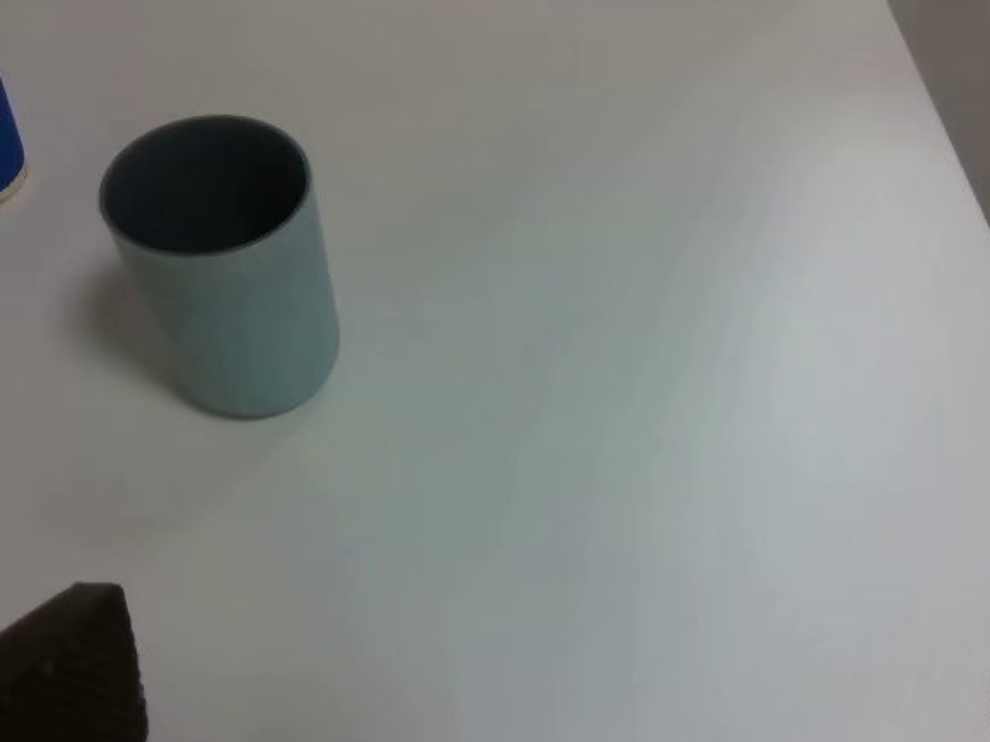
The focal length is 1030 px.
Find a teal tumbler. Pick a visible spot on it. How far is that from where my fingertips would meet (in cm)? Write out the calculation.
Where the fingertips would meet: at (583, 681), depth ≈ 12.0 cm
Teal tumbler: at (221, 265), depth ≈ 31.1 cm
Forward = object depth − fingertip depth = 31.1 − 12.0 = 19.1 cm
Right of the fingertips ≈ -10.1 cm
Down from the fingertips ≈ -7.6 cm
Straight-line distance = √(forward² + right² + down²) = √(19.1² + (-10.1)² + (-7.6)²) = 22.9 cm
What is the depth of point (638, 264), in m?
0.46
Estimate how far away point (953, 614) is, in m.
0.35
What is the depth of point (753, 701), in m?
0.33
